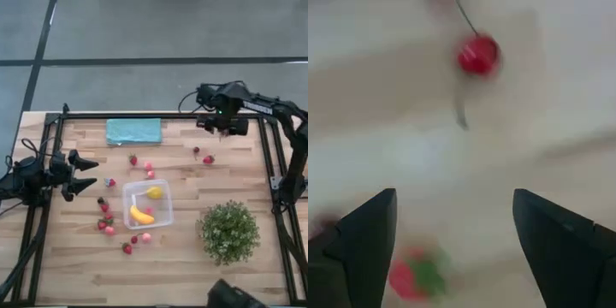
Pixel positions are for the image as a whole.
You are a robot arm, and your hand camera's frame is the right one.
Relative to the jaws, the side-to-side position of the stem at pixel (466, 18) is 0.6 cm right.
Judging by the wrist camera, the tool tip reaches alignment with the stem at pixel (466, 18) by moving up.
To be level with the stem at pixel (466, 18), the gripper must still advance 7.9 cm.
